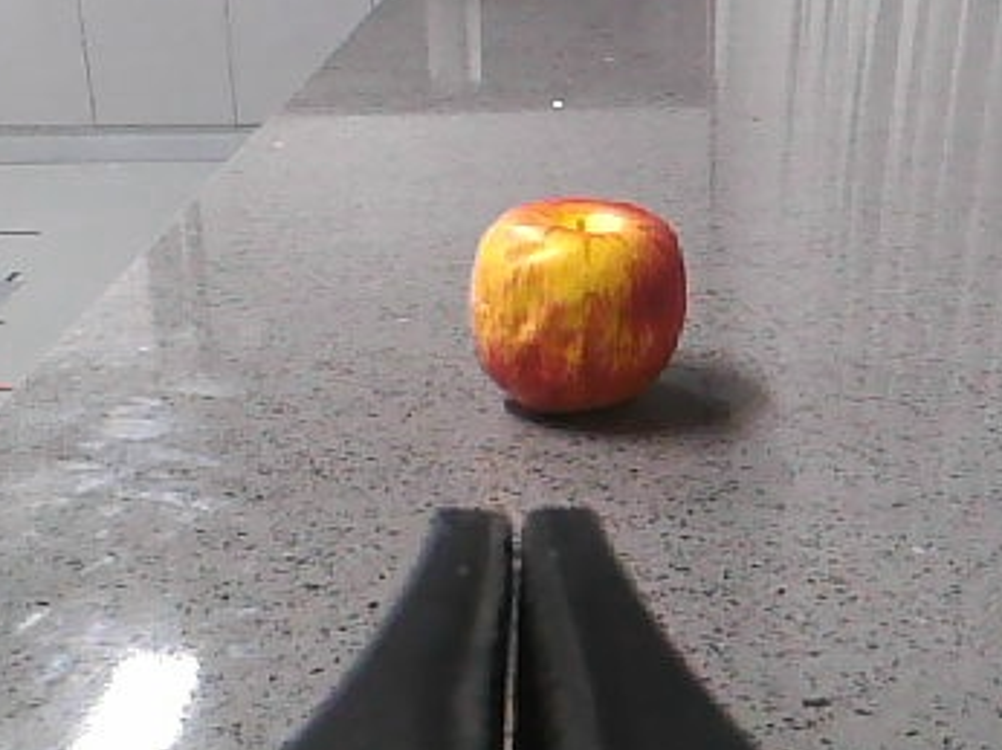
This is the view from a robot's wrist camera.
Q: How far away from the viewer does the apple sit, in cm? Number only.
A: 43.7
Q: What does the apple measure across, in cm? Number only.
A: 6.9
